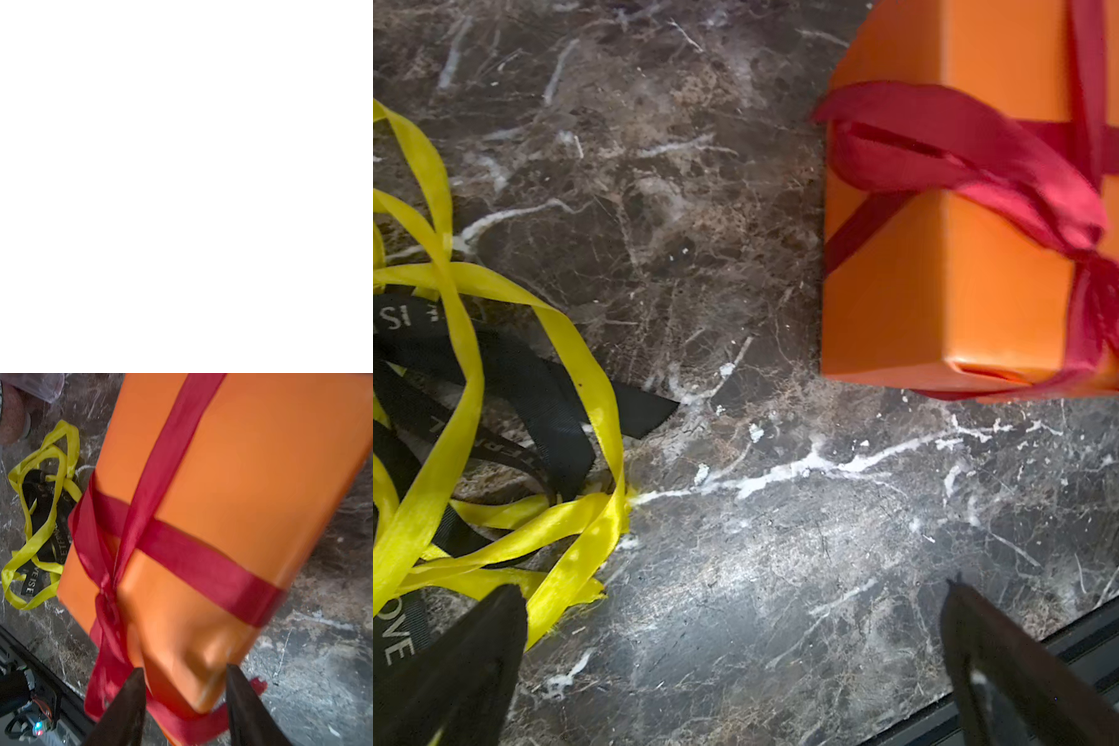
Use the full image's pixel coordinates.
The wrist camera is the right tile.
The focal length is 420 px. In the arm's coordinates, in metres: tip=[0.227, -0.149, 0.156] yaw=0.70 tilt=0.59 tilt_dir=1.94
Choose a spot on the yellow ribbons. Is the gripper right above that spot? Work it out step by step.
Yellow ribbons: pixel (412, 517)
Going straight down, the gripper lands at: (678, 489)
Gap right in the image ~ -0.116 m
Gap up in the image ~ 0.001 m
Image right, in the arm's axes = (cos(yaw), sin(yaw)) = (cos(0.70), sin(0.70)) = (0.765, 0.644)
Image up, in the arm's axes = (-sin(yaw), cos(yaw)) = (-0.644, 0.765)
Move = gap right * image right + gap up * image up = -0.116 * (0.765, 0.644) + 0.001 * (-0.644, 0.765) = (-0.089, -0.074) m
Target = tip + move = (0.227, -0.149) + (-0.089, -0.074) = (0.138, -0.223) m
Length of the move = sqrt((-0.089)**2 + (-0.074)**2) = 0.116 m
Lined up (within 0.02 m)? 0.116 >= 0.02, so no
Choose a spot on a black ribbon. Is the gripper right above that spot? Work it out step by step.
Black ribbon: pixel (527, 393)
Going straight down, the gripper lands at: (678, 489)
Gap right in the image ~ -0.080 m
Gap up in the image ~ 0.052 m
Image right, in the arm's axes = (cos(yaw), sin(yaw)) = (cos(0.70), sin(0.70)) = (0.765, 0.644)
Image up, in the arm's axes = (-sin(yaw), cos(yaw)) = (-0.644, 0.765)
Move = gap right * image right + gap up * image up = -0.080 * (0.765, 0.644) + 0.052 * (-0.644, 0.765) = (-0.095, -0.012) m
Target = tip + move = (0.227, -0.149) + (-0.095, -0.012) = (0.132, -0.161) m
Length of the move = sqrt((-0.095)**2 + (-0.012)**2) = 0.096 m
Lined up (within 0.02 m)? 0.096 >= 0.02, so no
